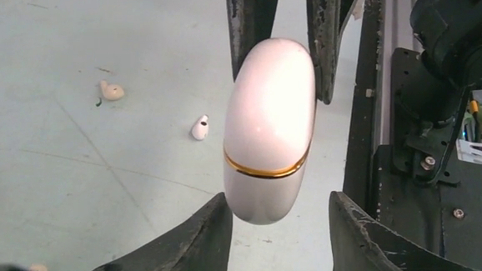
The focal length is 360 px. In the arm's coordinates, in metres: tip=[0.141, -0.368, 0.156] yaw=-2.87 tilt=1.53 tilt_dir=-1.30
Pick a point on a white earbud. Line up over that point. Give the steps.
White earbud: pixel (200, 129)
Where the gripper would land: (276, 198)
Gap right in the picture ≈ -0.056 m
Gap up in the picture ≈ 0.152 m
Picture right, in the arm's axes = (cos(yaw), sin(yaw)) = (cos(-2.87), sin(-2.87)) = (-0.963, -0.268)
Picture up, in the arm's axes = (-sin(yaw), cos(yaw)) = (0.268, -0.963)
Move = gap right × picture right + gap up × picture up = -0.056 × (-0.963, -0.268) + 0.152 × (0.268, -0.963) = (0.095, -0.131) m
Target = tip + move = (0.141, -0.368) + (0.095, -0.131) = (0.236, -0.499) m
Distance to move = √(0.095² + (-0.131)²) = 0.162 m
Already lined up (within 0.02 m)? 0.162 ≥ 0.02, so no
